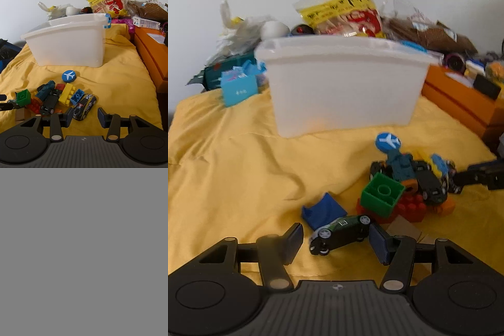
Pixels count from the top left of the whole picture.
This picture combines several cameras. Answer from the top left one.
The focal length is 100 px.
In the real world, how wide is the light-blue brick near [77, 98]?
2.0 centimetres
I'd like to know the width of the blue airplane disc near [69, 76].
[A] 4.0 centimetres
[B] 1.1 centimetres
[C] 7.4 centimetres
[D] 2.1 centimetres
[A] 4.0 centimetres
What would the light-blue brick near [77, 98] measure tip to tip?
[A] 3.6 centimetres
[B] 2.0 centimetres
[A] 3.6 centimetres
